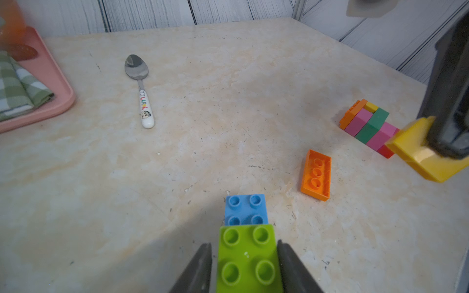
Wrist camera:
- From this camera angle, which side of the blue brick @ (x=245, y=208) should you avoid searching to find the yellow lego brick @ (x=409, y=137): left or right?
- Left
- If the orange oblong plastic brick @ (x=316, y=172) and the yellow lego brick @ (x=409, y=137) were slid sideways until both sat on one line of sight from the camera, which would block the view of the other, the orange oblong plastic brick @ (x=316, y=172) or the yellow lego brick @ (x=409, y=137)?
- The yellow lego brick
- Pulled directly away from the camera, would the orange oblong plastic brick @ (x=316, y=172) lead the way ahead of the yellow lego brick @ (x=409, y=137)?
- Yes
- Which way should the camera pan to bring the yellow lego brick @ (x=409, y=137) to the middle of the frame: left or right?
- Right
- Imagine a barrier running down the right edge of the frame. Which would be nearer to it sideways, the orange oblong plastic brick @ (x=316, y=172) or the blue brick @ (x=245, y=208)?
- The orange oblong plastic brick
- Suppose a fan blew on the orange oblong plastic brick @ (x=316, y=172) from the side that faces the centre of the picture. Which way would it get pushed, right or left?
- Right
